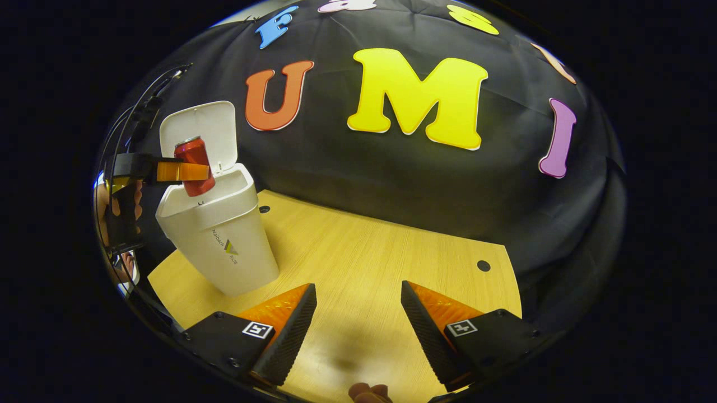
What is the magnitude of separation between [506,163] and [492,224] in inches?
9.91

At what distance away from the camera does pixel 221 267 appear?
0.27 m

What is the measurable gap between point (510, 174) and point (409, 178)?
0.31 m

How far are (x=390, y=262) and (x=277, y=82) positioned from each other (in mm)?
788

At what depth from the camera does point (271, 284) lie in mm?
375

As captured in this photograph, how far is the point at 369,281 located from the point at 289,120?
23.93 inches

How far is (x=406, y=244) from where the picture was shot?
1.848 feet

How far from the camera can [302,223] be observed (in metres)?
0.61

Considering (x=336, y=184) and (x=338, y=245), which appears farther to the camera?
(x=336, y=184)

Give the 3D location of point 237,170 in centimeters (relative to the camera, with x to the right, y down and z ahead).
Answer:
(-30.5, -10.3, 35.8)

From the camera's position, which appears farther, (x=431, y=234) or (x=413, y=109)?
(x=431, y=234)

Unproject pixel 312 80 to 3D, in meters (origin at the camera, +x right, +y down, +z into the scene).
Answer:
(-0.153, -0.449, 0.414)

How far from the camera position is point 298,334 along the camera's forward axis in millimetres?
82

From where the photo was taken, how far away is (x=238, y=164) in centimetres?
37.3

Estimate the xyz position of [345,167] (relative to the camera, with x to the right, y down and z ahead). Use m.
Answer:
(-0.048, -0.142, 0.544)

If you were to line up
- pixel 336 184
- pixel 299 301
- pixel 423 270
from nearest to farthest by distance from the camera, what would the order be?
pixel 299 301 → pixel 423 270 → pixel 336 184

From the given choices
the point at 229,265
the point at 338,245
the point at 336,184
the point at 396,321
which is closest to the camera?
the point at 229,265

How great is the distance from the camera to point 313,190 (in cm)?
65.0

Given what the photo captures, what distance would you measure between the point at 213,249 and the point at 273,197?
532 mm

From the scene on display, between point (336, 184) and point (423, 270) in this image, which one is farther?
point (336, 184)

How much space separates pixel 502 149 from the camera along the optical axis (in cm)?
34.9

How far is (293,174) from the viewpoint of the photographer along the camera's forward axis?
0.63 meters

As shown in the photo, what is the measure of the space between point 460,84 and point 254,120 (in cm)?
71.3
